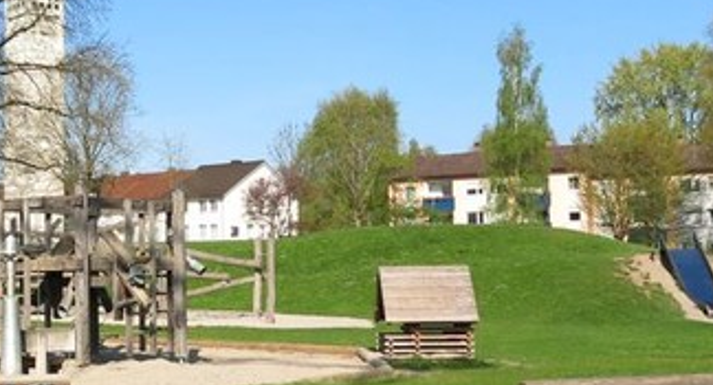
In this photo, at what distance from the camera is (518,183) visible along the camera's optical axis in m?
75.1

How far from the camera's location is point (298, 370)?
17657 millimetres

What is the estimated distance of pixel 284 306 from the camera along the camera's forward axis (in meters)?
36.3

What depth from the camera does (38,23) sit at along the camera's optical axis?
1479 inches

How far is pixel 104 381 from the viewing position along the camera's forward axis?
52.6 feet

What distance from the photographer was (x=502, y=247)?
4486cm

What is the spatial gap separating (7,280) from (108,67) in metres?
25.3

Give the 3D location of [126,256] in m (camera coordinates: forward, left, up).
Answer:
(18.36, 3.22, -0.90)

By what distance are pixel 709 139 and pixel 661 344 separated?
1791 inches

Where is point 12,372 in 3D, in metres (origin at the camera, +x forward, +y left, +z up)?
(13.08, 3.47, -1.83)

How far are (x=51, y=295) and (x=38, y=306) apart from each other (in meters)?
0.57

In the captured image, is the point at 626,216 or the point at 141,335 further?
the point at 626,216

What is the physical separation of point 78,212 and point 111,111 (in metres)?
34.7

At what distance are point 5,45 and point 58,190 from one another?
10936 mm

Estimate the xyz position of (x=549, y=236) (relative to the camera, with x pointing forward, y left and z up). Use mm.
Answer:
(46302, -6466, -1493)

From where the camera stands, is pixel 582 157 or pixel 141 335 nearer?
pixel 141 335

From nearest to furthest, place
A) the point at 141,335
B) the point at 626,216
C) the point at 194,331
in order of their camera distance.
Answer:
the point at 141,335 → the point at 194,331 → the point at 626,216

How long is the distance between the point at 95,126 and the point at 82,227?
32.5 m

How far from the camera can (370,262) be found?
144ft

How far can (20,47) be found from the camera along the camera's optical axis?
38.2 meters

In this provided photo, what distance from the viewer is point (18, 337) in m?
13.4

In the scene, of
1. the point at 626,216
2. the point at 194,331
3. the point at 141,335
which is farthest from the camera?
the point at 626,216
